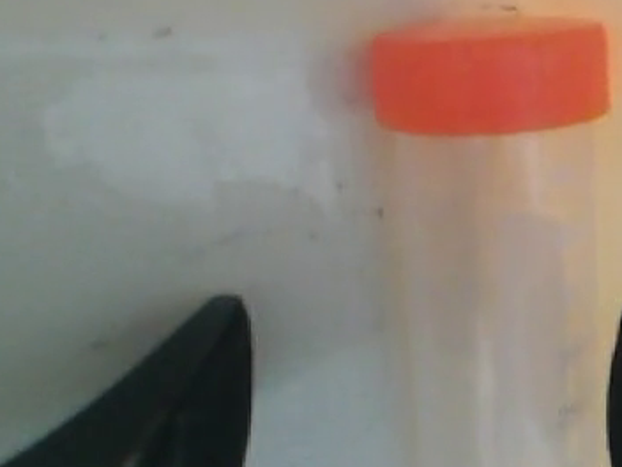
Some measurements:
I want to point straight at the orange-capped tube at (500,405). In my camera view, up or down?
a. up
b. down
b
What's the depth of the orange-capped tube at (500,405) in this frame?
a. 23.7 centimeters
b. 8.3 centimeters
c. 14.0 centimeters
c
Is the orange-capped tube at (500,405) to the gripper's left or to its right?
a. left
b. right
b
